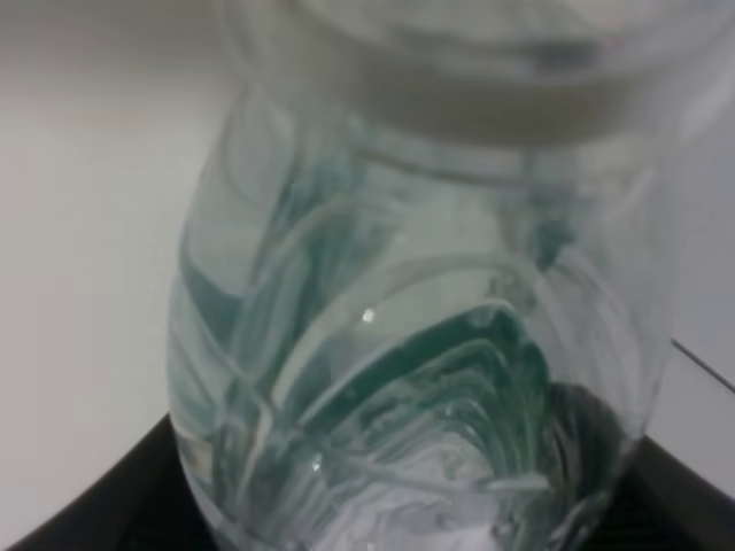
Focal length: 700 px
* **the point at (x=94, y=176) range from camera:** 22.2cm.
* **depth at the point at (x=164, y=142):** 23.2cm.
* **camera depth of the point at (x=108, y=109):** 21.4cm.
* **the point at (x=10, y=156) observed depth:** 20.2cm.
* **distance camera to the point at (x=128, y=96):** 21.6cm.
